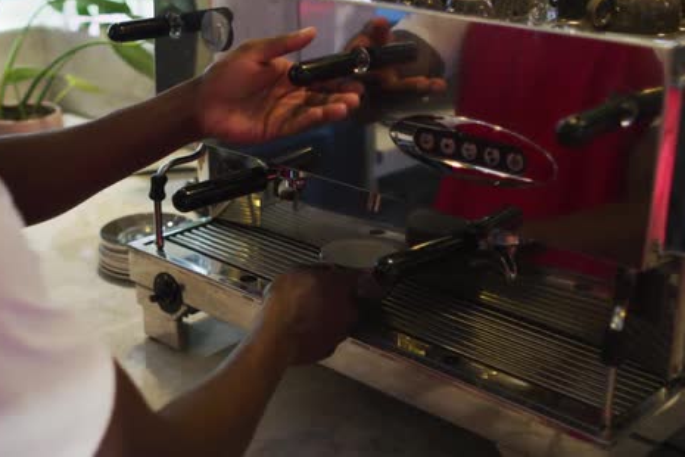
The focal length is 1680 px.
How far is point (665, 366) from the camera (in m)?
1.89
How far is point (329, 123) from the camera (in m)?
2.00
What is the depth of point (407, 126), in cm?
191.7
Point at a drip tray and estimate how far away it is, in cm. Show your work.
Location: (463, 330)
Edges: (176, 233), (653, 392)
Apparent size = sqrt((653 - 176)**2 + (392 - 233)**2) = 503 px
Real size ~ 59.3 cm
Depth = focal length * real size / apparent size = 1680 * 59.3 / 503 = 198.1 cm
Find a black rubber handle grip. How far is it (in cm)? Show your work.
Location: (349, 62)
Edges: (289, 75), (416, 47)
Apparent size = sqrt((416 - 289)**2 + (75 - 47)**2) = 130 px
Real size ~ 15.0 cm
Depth = focal length * real size / apparent size = 1680 * 15.0 / 130 = 193.8 cm
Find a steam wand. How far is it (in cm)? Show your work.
Location: (162, 190)
Edges: (156, 249), (201, 143)
Apparent size = sqrt((201 - 156)**2 + (249 - 143)**2) = 115 px
Real size ~ 15.2 cm
Depth = focal length * real size / apparent size = 1680 * 15.2 / 115 = 222.1 cm
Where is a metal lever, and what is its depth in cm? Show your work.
Location: (445, 248)
Edges: (374, 276), (520, 217)
Apparent size = sqrt((520 - 374)**2 + (276 - 217)**2) = 157 px
Real size ~ 17.9 cm
Depth = focal length * real size / apparent size = 1680 * 17.9 / 157 = 191.5 cm
